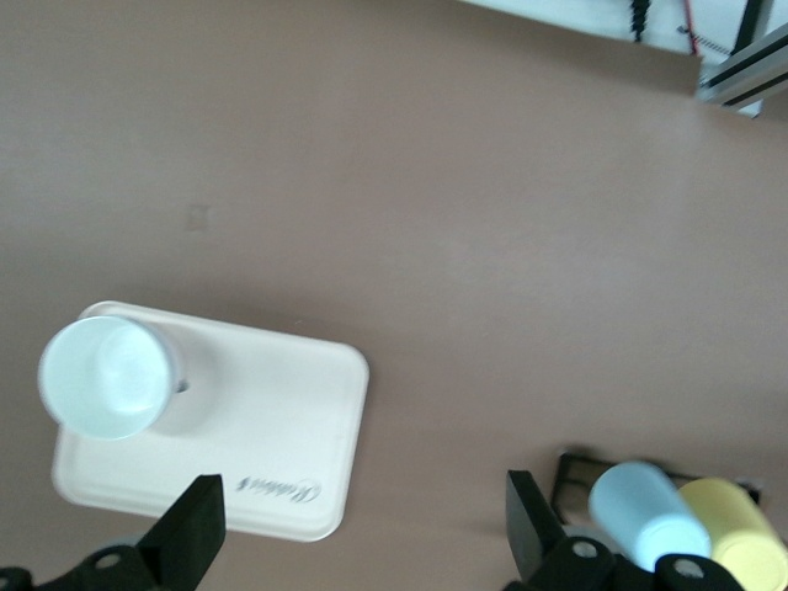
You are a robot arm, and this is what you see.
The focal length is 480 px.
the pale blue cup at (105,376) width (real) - 12.5 centimeters
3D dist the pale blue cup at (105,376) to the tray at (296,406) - 20.0 centimeters
